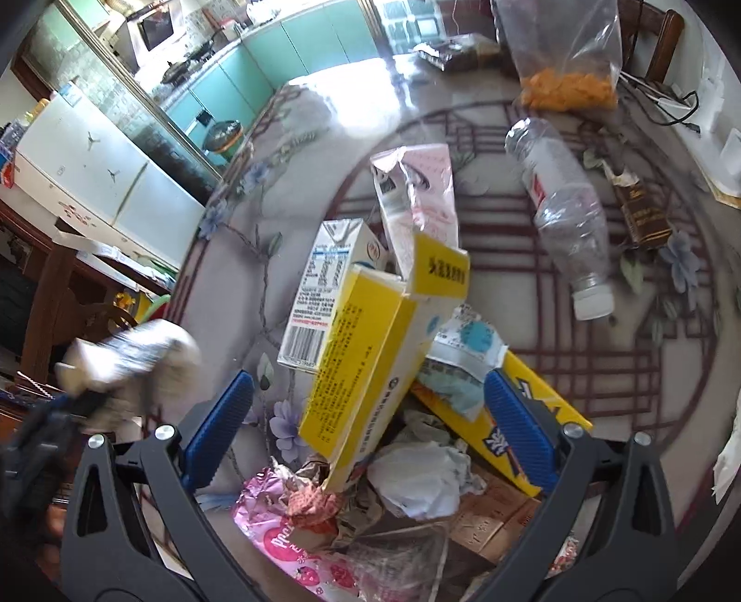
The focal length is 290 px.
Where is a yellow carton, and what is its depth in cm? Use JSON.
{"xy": [387, 322], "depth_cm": 13.5}
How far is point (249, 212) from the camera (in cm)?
33.2
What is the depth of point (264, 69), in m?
1.946
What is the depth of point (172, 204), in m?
1.423
